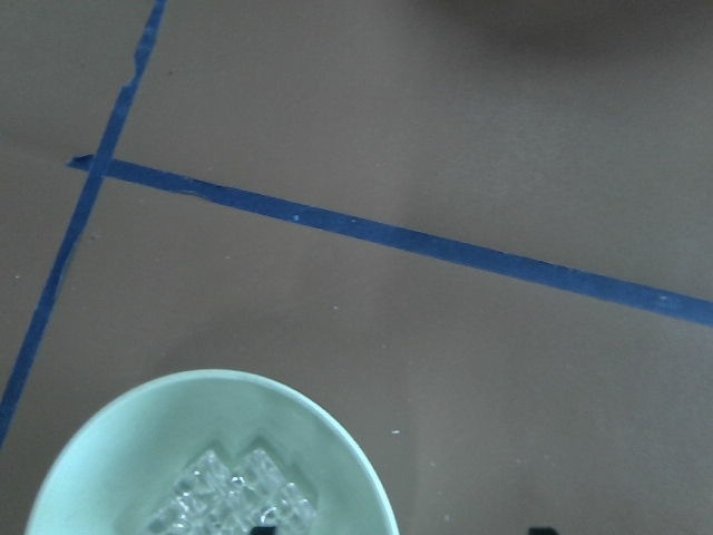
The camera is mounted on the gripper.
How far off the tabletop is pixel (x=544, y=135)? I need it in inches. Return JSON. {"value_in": 0.0}
